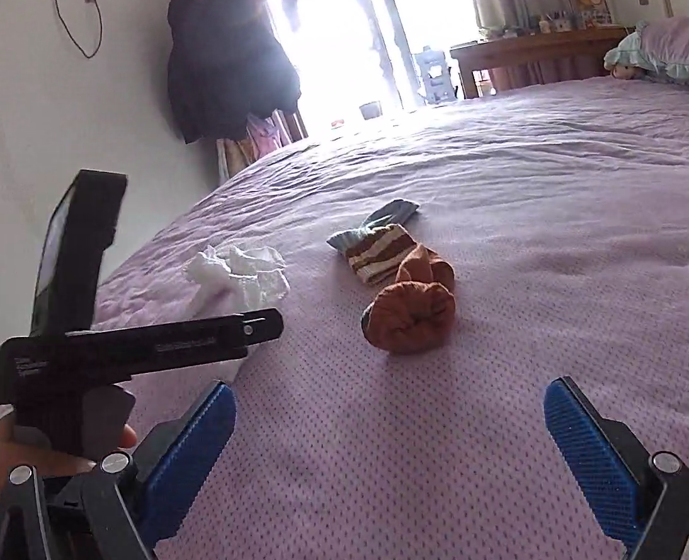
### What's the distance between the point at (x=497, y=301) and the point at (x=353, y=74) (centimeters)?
Roughly 272.0 cm in a straight line.

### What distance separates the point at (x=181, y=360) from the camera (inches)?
It's 6.4 in away.

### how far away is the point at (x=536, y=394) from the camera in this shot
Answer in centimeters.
It's 18.0 cm away.

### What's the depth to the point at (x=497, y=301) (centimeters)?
Depth: 25.5 cm.

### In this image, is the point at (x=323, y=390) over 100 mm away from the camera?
yes

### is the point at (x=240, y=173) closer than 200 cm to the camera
yes

